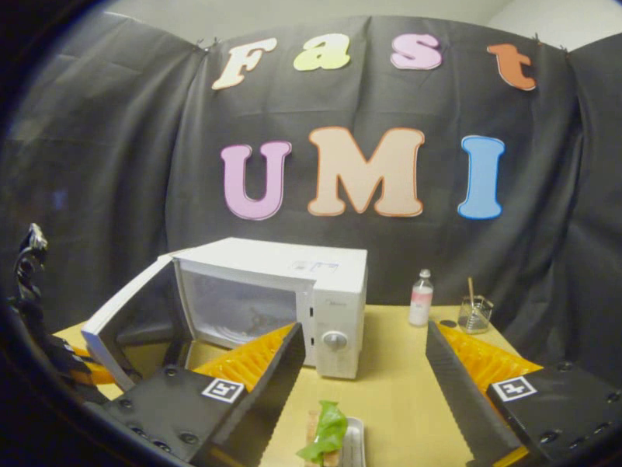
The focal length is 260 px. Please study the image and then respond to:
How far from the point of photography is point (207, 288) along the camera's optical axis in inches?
19.54

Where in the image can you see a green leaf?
[328,426]

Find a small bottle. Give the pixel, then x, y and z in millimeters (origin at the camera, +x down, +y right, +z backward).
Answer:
(421,299), at (196, 272, -567)

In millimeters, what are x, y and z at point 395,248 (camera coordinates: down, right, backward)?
(51, 246, -697)

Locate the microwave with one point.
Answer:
(273, 302)

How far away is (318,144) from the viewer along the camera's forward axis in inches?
28.72

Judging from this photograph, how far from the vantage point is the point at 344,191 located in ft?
2.369

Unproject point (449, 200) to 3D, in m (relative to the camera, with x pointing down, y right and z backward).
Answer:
(-0.110, 0.400, -0.633)

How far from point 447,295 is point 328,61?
1013 mm

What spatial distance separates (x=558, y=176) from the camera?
0.483 metres

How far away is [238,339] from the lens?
0.452 meters

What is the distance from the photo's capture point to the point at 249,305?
504 millimetres

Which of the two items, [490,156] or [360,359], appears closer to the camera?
[360,359]

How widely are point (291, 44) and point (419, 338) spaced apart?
1.242 m

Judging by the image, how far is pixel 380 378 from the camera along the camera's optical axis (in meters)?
0.387

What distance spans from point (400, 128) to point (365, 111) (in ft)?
0.427

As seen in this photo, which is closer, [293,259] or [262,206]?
[293,259]

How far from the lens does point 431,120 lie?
2.024 feet

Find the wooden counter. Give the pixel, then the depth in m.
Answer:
[397,403], 0.312 m

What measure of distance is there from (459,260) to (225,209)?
2.640 feet
